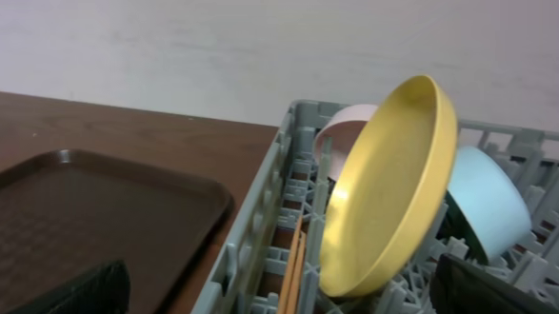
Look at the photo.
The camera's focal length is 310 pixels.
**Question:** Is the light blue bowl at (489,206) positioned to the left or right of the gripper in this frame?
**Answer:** right

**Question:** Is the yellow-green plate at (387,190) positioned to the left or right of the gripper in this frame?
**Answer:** right

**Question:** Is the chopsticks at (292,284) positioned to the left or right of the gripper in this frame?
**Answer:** right

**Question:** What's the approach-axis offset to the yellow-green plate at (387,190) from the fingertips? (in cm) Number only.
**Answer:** 16.9

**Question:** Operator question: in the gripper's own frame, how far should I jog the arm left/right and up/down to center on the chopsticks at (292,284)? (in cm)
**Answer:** 1.5 to the right and 13.6 down

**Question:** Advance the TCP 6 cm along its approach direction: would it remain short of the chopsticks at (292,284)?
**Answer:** Yes.

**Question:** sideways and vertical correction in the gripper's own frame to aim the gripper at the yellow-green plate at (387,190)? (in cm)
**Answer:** 9.7 to the right and 5.8 down

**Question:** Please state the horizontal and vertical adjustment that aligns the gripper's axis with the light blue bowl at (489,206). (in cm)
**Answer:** 18.0 to the right and 6.5 down

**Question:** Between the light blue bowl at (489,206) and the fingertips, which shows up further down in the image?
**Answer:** The fingertips.

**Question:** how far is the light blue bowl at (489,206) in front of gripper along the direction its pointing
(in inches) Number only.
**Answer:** 6.0

